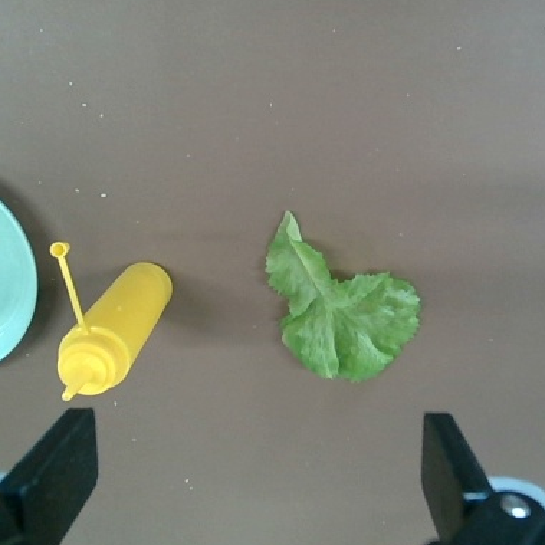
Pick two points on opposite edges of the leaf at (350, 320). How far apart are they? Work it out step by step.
Physical size ~ 14.5 cm
Endpoints: (266, 270), (401, 351)
Apparent size = sqrt((401 - 266)**2 + (351 - 270)**2) = 157 px
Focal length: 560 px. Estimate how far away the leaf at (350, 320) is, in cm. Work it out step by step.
Depth = focal length * physical size / apparent size = 560 * 14.5 / 157 = 51.7 cm
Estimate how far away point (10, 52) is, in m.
0.451
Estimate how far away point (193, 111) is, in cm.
46.4
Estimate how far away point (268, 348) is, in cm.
51.8
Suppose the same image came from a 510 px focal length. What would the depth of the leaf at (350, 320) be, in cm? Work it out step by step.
Depth = focal length * physical size / apparent size = 510 * 14.5 / 157 = 47.1 cm
